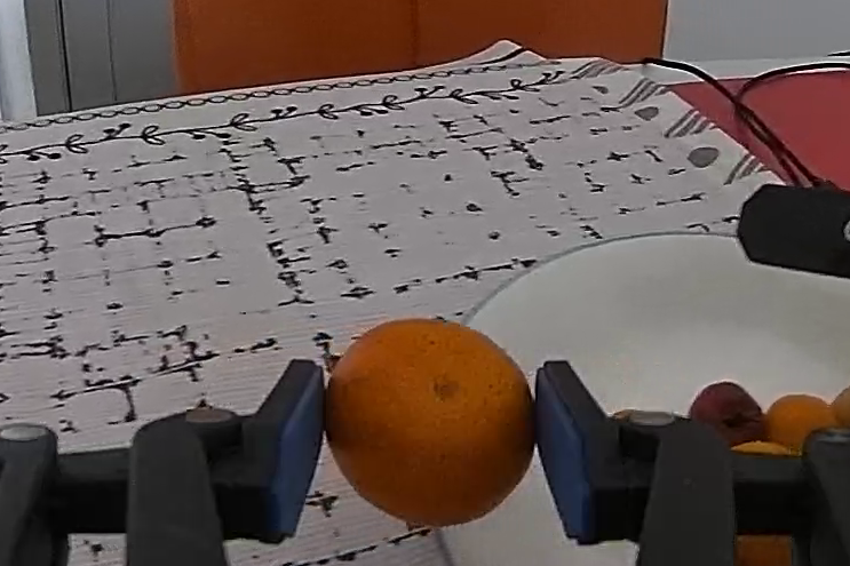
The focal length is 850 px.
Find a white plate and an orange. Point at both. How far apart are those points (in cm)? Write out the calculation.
White plate: at (649, 315), depth ≈ 27.6 cm
Orange: at (427, 403), depth ≈ 13.0 cm
Gap in the image plane ≈ 7.3 cm
Depth gap = 27.6 − 13.0 = 14.6 cm
Distance = √(gap in the image plane² + depth gap²) = √(7.3² + 14.6²) = 16.3 cm
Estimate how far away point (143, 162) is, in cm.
37.8
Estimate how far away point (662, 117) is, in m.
0.448
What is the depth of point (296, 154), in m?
0.392
